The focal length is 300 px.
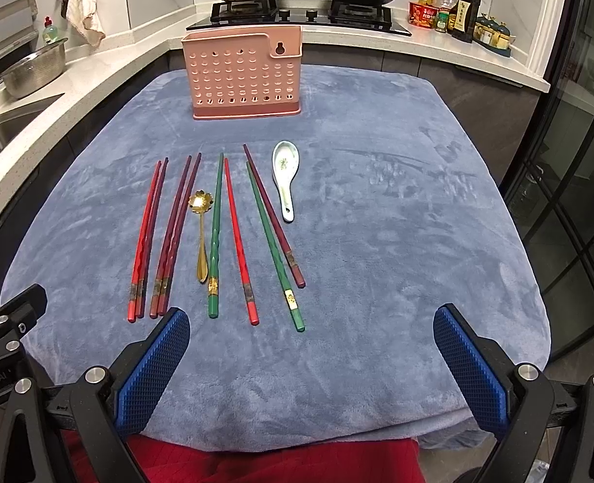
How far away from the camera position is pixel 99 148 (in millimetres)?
432

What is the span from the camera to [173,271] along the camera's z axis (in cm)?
29.0

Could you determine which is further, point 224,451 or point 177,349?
point 224,451

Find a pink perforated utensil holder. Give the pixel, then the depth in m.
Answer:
[243,79], 0.417 m

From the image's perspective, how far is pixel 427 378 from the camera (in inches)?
8.55

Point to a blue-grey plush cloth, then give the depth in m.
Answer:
(384, 240), 0.311 m

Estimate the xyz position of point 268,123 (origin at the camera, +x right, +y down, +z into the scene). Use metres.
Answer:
(-0.048, -0.190, 0.459)

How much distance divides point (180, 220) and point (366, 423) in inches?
10.91

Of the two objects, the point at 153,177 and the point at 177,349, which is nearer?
the point at 177,349

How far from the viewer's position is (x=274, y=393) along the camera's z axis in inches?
8.56

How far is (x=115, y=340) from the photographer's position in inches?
9.43

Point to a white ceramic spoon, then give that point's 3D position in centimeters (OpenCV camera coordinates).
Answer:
(284,182), at (-1.5, -7.2, 36.1)

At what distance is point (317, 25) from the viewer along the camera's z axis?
779 mm

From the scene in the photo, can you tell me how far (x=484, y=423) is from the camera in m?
0.063

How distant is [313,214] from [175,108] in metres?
0.377

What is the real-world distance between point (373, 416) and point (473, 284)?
0.170 meters

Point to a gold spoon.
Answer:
(200, 235)

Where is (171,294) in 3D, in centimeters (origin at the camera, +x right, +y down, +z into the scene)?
(-12.3, 5.3, 27.5)

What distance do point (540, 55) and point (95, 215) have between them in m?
1.369

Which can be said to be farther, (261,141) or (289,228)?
(261,141)

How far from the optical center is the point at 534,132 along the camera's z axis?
85.3cm
